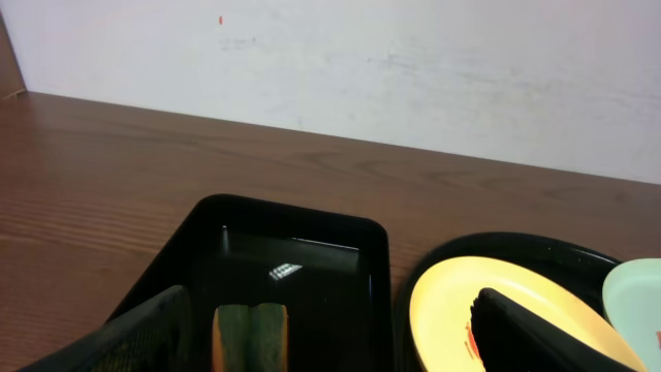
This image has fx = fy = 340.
Query: From the tips of the fingers, how far forward along the approach axis is the plate located at (448,285) (centimeters)? Just the number.
Result: 18.3
Query: Is the plate located at (448,285) leftward or rightward of the gripper?
Result: right
